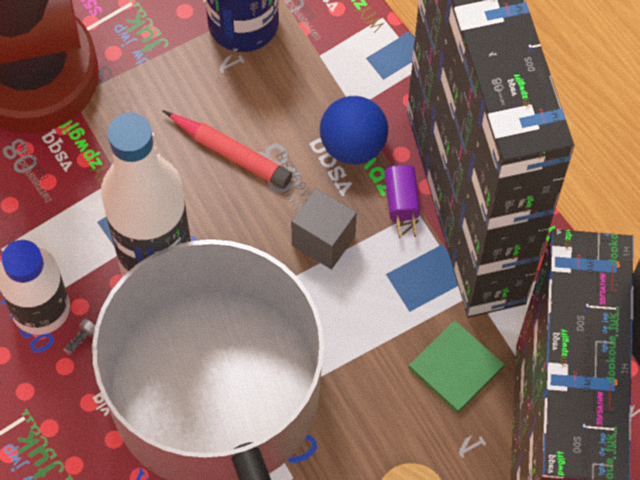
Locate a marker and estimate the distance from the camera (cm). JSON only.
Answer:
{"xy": [234, 151], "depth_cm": 143.2}

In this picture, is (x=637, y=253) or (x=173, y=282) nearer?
(x=173, y=282)

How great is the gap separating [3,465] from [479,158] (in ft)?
1.456

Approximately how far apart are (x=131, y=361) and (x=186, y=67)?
0.269 m

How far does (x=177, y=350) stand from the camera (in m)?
1.374

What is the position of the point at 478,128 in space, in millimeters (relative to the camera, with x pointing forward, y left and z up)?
(1186, -108, 76)

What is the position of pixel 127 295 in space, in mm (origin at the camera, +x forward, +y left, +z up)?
(1322, 146, -42)

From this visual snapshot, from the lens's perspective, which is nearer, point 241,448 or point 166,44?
point 241,448

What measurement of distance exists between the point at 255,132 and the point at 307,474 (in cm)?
29.9

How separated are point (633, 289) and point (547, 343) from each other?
0.081 m

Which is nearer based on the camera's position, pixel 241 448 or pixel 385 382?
pixel 241 448

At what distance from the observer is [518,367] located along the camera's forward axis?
1.345 metres

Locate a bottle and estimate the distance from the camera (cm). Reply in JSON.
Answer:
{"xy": [33, 287], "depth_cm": 131.4}

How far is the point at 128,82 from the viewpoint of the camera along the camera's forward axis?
1476mm

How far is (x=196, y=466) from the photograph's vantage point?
1271 mm

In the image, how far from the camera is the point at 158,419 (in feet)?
4.432

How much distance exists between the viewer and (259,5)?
4.661 ft

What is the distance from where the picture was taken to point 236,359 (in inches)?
53.98

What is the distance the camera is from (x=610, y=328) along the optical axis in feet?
3.759
